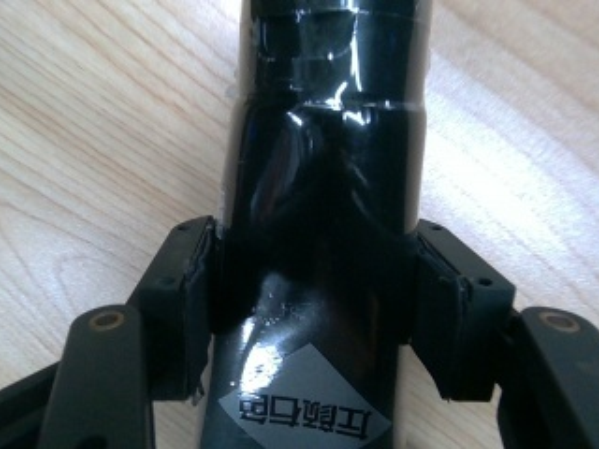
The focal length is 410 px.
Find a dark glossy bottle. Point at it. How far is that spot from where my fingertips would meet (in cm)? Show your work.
Where the fingertips would meet: pixel (303, 247), depth ~ 11.2 cm
Dark glossy bottle: pixel (311, 309), depth ~ 7.7 cm
Ahead = object depth - fingertip depth = 7.7 - 11.2 = -3.5 cm
Right of the fingertips ~ -0.1 cm
Down from the fingertips ~ 1.0 cm
Straight-line distance = sqrt(ahead**2 + right**2 + down**2) = sqrt((-3.5)**2 + (-0.1)**2 + 1.0**2) = 3.6 cm
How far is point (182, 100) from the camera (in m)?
0.12
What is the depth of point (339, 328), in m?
0.08
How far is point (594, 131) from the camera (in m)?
0.10
